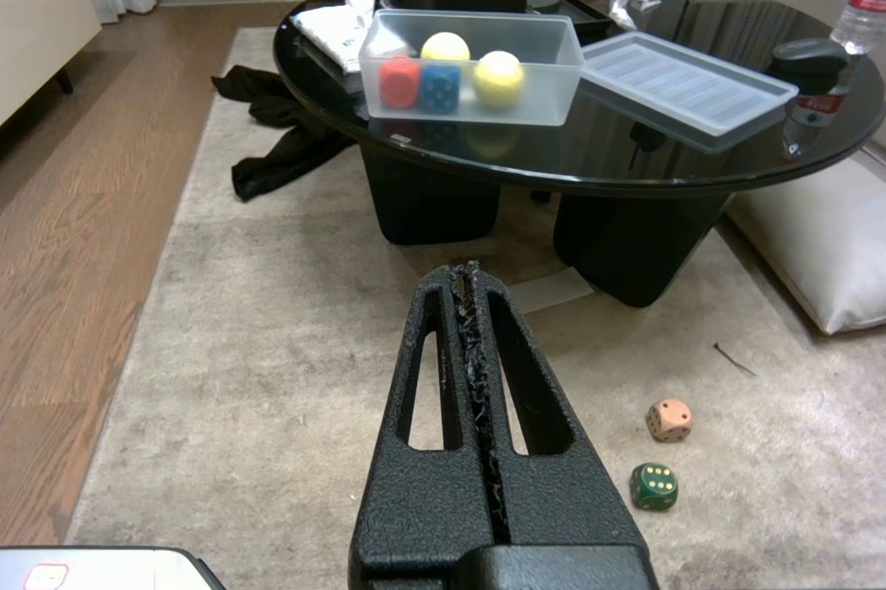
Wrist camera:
Can you tell whether the dark green die seen at 654,486 is broader than 130 mm? Return JSON.
Answer:
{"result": false}
How far away from the viewer does the rug sit? (in millimeters) Return JSON.
Answer:
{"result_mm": 798}
Could you tell me how far apart the blue die seen at 441,77 and the red die seen at 399,73 really are? (in millimeters) Return JSON.
Answer:
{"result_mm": 47}
In this picture, how far from the camera is the dark green die seen at 654,486? (in millimeters) Return JSON.
Answer:
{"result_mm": 717}
